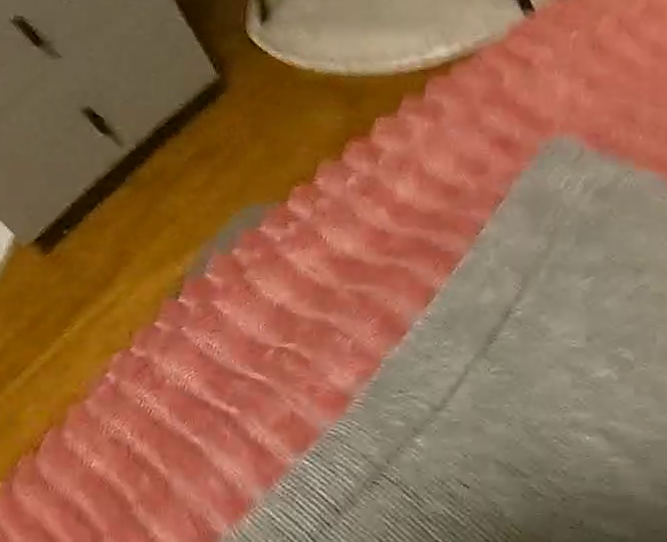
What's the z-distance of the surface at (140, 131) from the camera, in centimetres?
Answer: around 127.3 centimetres
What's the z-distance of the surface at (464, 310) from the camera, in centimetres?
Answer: around 18.3 centimetres
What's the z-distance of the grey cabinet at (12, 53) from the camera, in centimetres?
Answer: around 106.9 centimetres
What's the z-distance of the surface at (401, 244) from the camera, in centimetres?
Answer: around 23.5 centimetres
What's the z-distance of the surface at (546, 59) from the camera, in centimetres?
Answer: around 26.5 centimetres
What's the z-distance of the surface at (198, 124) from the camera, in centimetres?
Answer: around 132.0 centimetres
